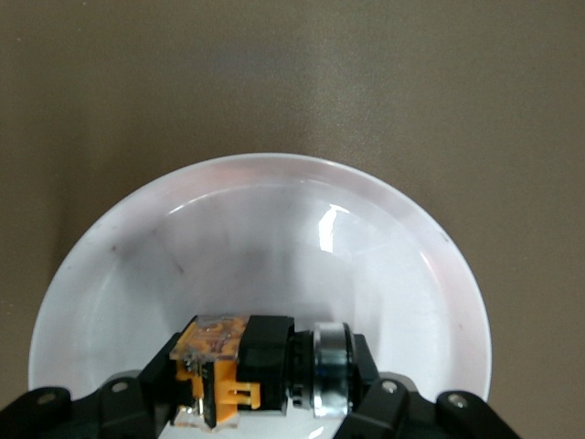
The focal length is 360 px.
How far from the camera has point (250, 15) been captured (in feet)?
0.451

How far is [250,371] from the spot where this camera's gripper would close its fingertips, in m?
0.045

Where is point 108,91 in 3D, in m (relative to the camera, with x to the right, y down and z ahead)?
(-0.073, -0.051, 0.138)

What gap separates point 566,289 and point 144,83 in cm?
21.0

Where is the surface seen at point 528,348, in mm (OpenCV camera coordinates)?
(114, 62, 171)

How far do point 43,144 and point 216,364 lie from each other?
0.359 feet

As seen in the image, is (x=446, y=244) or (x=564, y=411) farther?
(x=564, y=411)

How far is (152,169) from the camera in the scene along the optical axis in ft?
0.473

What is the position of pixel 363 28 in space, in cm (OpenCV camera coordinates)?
(2.8, -7.7, 14.1)

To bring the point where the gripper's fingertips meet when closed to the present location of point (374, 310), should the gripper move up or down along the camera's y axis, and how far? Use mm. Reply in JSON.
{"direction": "up", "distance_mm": 20}

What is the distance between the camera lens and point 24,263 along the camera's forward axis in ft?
0.478

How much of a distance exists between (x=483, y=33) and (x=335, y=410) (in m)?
0.159

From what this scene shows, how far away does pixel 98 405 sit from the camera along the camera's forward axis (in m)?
0.109

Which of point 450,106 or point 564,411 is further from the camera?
point 564,411

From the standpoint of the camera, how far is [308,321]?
15.7 cm

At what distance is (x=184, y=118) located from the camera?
0.142 m

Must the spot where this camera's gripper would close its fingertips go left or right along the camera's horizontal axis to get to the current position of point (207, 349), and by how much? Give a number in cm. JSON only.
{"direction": "left", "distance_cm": 2.1}

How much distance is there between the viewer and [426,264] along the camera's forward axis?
0.150 metres

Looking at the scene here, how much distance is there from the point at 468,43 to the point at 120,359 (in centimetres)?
19.8

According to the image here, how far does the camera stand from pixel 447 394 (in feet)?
0.348

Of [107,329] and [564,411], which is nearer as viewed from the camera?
[107,329]

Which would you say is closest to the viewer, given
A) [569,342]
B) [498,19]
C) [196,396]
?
[196,396]

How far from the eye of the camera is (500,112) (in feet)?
0.497

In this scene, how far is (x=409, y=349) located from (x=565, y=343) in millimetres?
81

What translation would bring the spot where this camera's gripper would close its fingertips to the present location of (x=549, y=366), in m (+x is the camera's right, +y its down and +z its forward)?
(0.137, 0.012, 0.009)

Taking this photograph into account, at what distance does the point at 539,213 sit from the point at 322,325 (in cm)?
11.3

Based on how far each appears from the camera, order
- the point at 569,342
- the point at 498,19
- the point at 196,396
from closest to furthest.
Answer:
the point at 196,396
the point at 498,19
the point at 569,342
